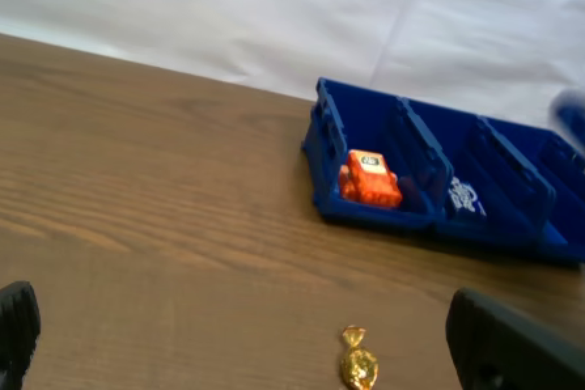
**Question:** For the gold candy near column 357, row 364, what's the left/right correction for the gripper?
**Answer:** Looks like 0.071 metres right.

**Question:** Along the tool's pointing axis, how far past the tip is the gold candy near column 357, row 364?
**Answer:** About 0.115 metres, forward only.

**Question:** For the gold candy near column 357, row 364, give the up-or-down offset from the gripper's boresight in the wrist image.
**Answer:** Jog 0.164 metres down.

